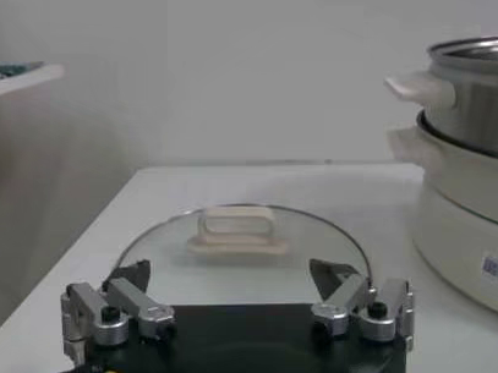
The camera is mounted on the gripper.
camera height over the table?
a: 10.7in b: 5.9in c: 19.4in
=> a
